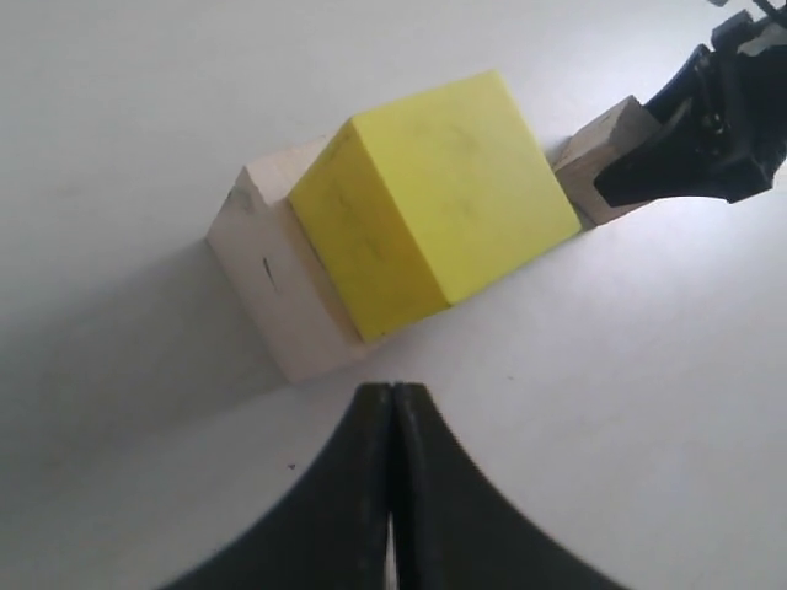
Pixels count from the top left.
Looking through the wrist camera, the vertical separation between the gripper's forward line and the yellow cube located at (x=433, y=196) is 0.031m up.
The left-right offset of the small wooden cube located at (x=261, y=245) with respect to the end effector is 0.052m to the left.
Counting only the direction the gripper points, the yellow cube located at (x=433, y=196) is ahead of the jaw tips by 0.066m.
Ignoring sideways offset, the small wooden cube located at (x=261, y=245) is ahead of the fingertips along the approach axis by 0.120m.
To bring the tool in line with the yellow cube located at (x=433, y=196), nudge it right.
